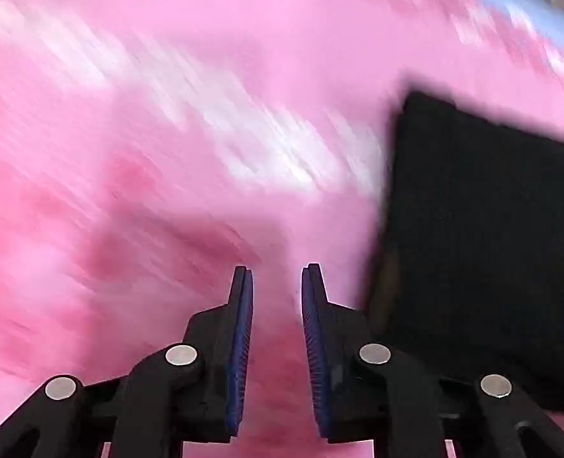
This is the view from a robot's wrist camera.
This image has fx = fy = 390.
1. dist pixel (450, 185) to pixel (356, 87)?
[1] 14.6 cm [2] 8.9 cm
[2] 8.9 cm
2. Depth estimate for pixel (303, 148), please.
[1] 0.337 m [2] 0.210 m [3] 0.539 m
[2] 0.210 m
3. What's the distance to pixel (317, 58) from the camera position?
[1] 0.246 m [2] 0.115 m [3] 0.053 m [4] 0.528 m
[1] 0.246 m
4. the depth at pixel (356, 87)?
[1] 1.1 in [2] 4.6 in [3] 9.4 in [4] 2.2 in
[3] 9.4 in
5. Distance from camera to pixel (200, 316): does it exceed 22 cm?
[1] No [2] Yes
[1] No
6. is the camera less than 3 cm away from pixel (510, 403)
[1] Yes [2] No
[2] No
